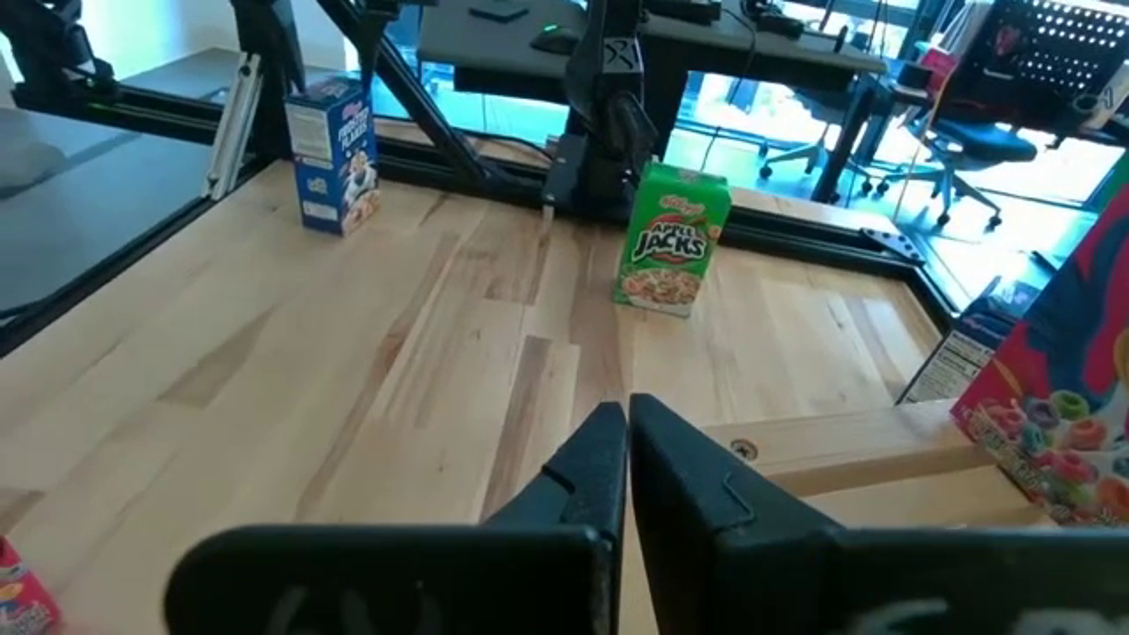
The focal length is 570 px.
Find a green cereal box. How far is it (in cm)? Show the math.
Location: (680, 212)
Opposite edges: (656, 309), (691, 171)
Size in pixels = √((691 − 656)² + (309 − 171)²) = 142 px
Actual size ≈ 12.7 cm
Distance = focal length × actual size ÷ size in pixels = 570 × 12.7 ÷ 142 = 51.0 cm
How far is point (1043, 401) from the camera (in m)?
0.170
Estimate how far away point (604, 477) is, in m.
0.071
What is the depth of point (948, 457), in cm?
18.9
